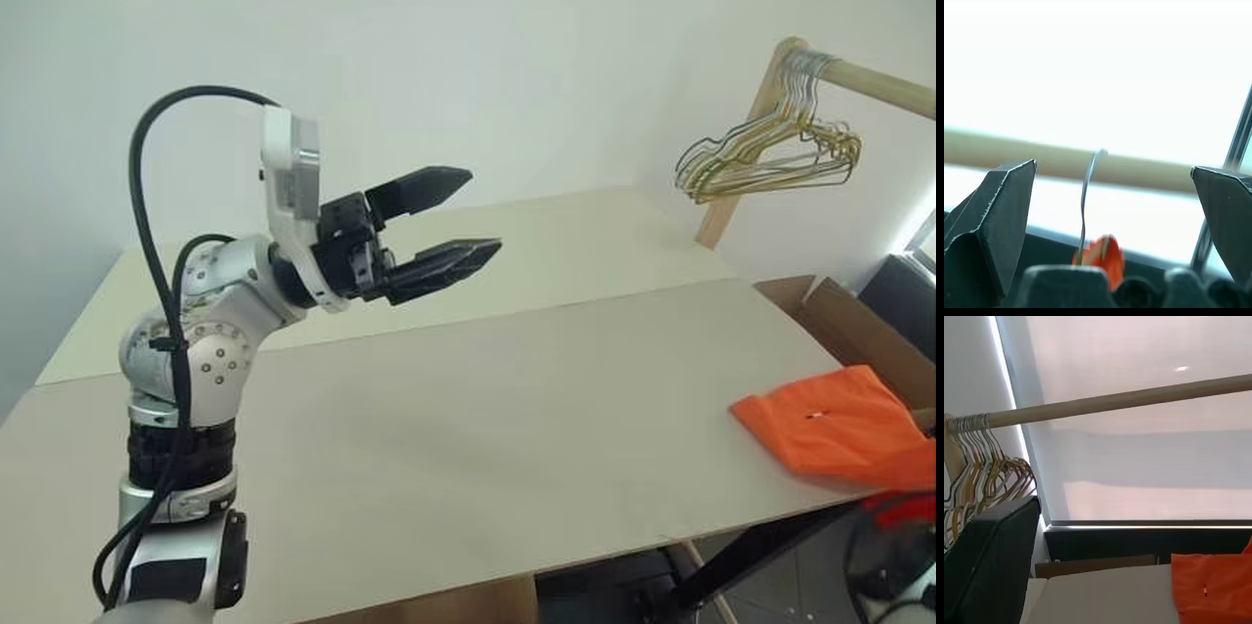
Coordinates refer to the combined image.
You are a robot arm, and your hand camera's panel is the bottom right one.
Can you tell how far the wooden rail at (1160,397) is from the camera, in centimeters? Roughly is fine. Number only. 69
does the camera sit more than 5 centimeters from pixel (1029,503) yes
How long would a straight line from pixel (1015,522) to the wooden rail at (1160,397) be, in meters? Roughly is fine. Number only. 0.63
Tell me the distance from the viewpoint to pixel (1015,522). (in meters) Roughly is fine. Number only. 0.09
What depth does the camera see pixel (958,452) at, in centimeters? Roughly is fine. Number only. 77
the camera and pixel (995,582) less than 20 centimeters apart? yes
